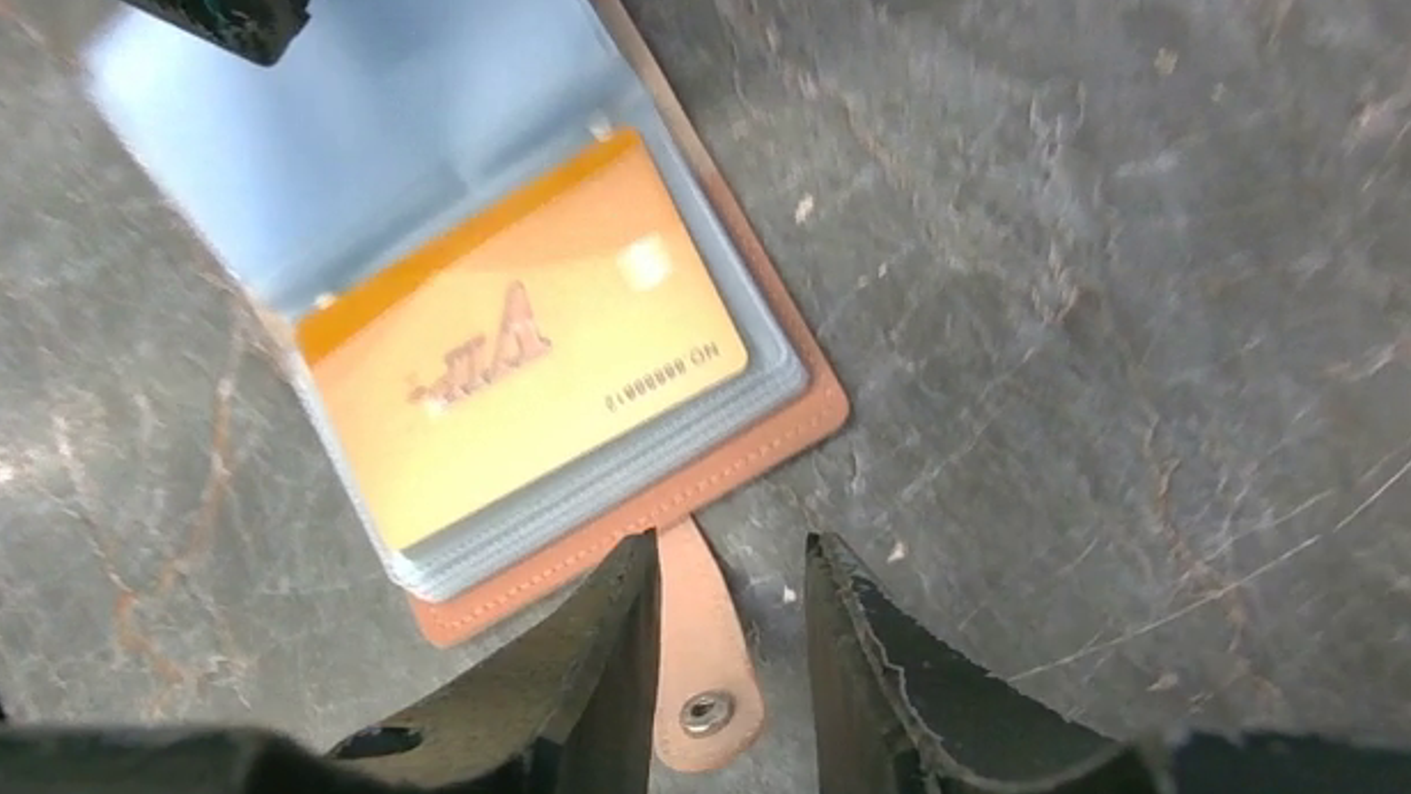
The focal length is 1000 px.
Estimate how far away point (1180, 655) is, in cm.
19.5
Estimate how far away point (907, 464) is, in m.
0.20
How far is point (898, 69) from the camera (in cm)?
19.9
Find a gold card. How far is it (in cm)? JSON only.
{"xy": [540, 333], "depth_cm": 19.7}
